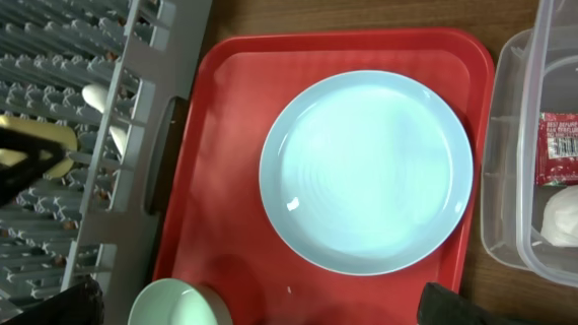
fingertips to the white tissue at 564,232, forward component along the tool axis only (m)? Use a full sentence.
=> The white tissue at 564,232 lies ahead of the gripper tips, along the gripper axis, by 0.112 m.
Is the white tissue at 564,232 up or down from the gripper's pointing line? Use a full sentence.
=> For pointing at the white tissue at 564,232, the required vertical shift in the tool frame is down.
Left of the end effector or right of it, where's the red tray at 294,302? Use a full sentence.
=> Compared with the jaws, the red tray at 294,302 is off to the right.
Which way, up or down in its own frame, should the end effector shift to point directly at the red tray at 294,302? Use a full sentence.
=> In the gripper frame, pointing straight at the red tray at 294,302 requires the gripper to move down.
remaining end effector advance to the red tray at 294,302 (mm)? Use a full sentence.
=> Depth-wise, along the approach, the red tray at 294,302 lies in front of the fingers by 169 mm.
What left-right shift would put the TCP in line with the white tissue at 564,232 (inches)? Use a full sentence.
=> The side offset from the fingertips to the white tissue at 564,232 works out to 7.9 in right.
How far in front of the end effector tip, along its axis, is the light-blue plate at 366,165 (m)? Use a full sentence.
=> Looking down the gripper's axis, the fingertips are behind the light-blue plate at 366,165 by 0.212 m.
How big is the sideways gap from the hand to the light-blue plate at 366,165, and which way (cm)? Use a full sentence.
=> I need to move sideways to line up with the light-blue plate at 366,165, and the move is 9.7 cm right.
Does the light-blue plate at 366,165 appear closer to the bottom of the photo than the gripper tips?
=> No.
